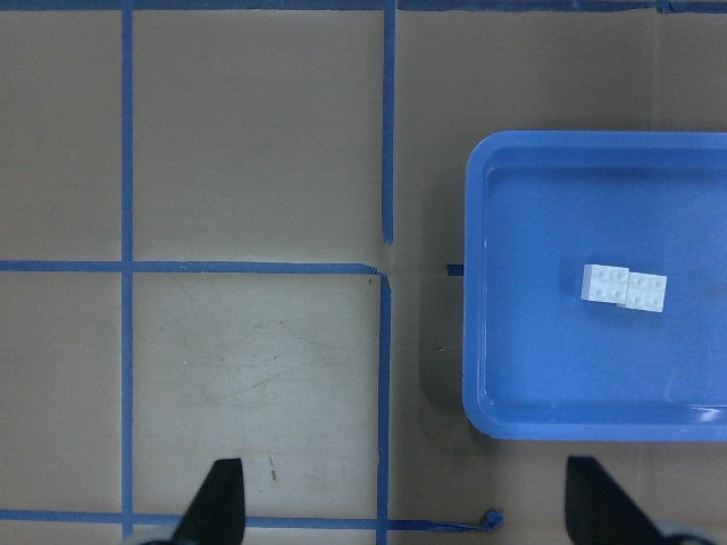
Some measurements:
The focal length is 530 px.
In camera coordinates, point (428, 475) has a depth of 49.1 centimetres.
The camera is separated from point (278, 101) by 48.5 centimetres.
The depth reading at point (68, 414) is 49.8 centimetres.
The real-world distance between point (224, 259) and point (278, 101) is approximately 15.4 centimetres.
